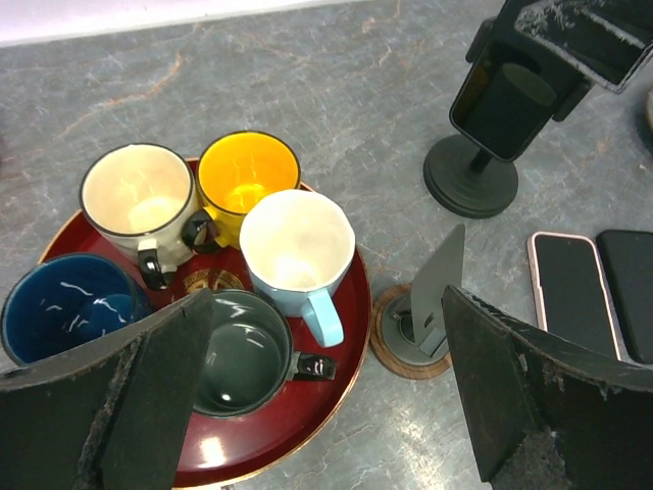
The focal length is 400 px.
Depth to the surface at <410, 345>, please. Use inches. 14.7 in.
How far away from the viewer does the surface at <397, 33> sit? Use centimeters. 56.9 cm.
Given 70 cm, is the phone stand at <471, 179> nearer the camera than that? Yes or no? Yes.
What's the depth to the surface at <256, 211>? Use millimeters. 295 mm.
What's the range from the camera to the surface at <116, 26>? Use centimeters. 51.7 cm.
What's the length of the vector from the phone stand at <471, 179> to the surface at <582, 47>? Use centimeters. 20.5 cm.
